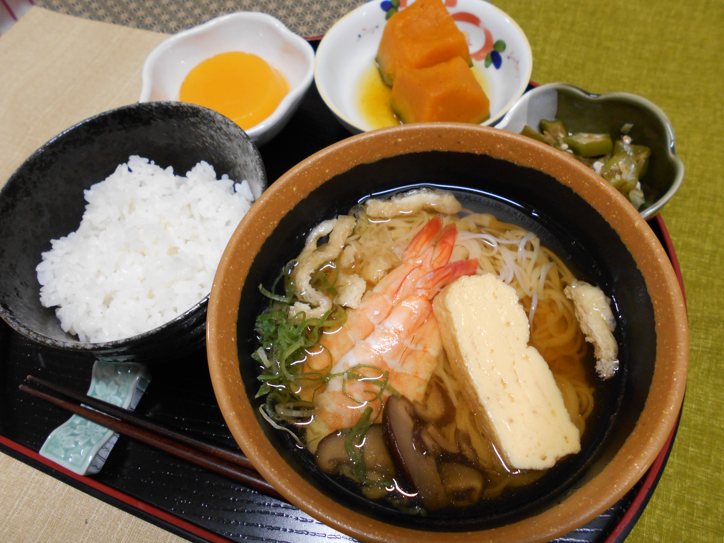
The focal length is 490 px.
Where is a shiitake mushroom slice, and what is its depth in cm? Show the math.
Position in the image: (413, 452)
Edge pixels: (388, 398), (439, 508)
Size in the image = √((439 - 388)² + (508 - 398)²) = 121 px
Real size ≈ 4.4 cm
Depth = focal length × real size / size in the image = 490 × 4.4 / 121 = 17.8 cm
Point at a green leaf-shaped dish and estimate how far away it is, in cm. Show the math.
Position in the image: (609, 122)
Edge pixels: (530, 90), (683, 167)
Size in the image = √((683 - 530)² + (167 - 90)²) = 171 px
Real size ≈ 8.5 cm
Depth = focal length × real size / size in the image = 490 × 8.5 / 171 = 24.4 cm
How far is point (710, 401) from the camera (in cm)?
21.9
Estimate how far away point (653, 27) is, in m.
0.307
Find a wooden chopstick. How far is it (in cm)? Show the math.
Position in the image: (163, 443)
Edge pixels: (19, 386), (282, 497)
Size in the image = √((282 - 19)² + (497 - 386)²) = 285 px
Real size ≈ 11.2 cm
Depth = focal length × real size / size in the image = 490 × 11.2 / 285 = 19.3 cm
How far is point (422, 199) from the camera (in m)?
0.218
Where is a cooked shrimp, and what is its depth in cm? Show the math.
Position in the image: (386, 358)
Edge pixels: (310, 449), (473, 260)
Size in the image = √((473 - 310)² + (449 - 260)²) = 250 px
Real size ≈ 10.0 cm
Depth = focal length × real size / size in the image = 490 × 10.0 / 250 = 19.6 cm
